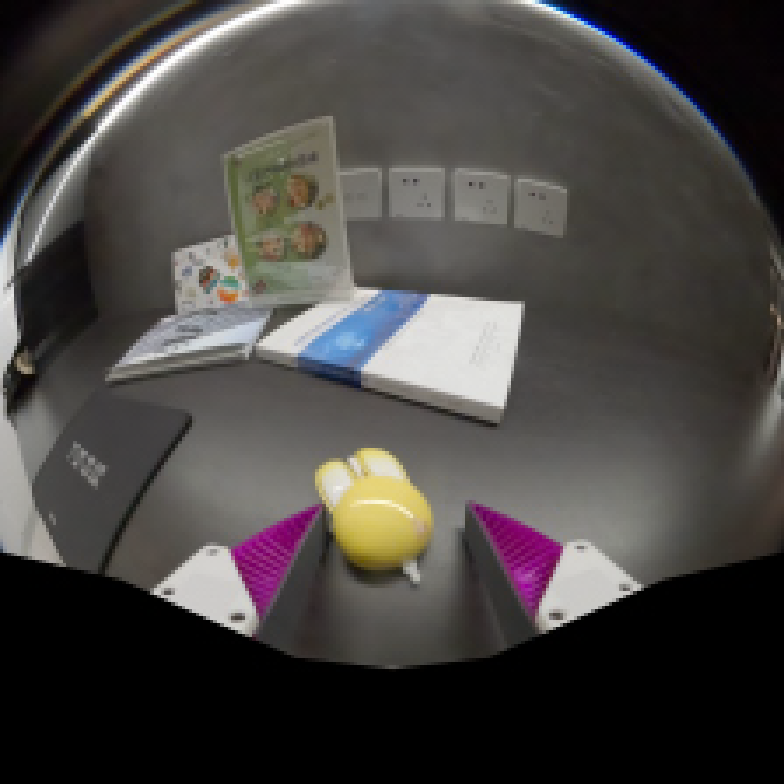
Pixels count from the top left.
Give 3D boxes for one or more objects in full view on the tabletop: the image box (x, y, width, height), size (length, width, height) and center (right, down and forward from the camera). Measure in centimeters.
1. yellow computer mouse: [315, 448, 119, 136]; [8.7, 5.5, 5.0]; [-1.1, 7.4, 17.7] cm

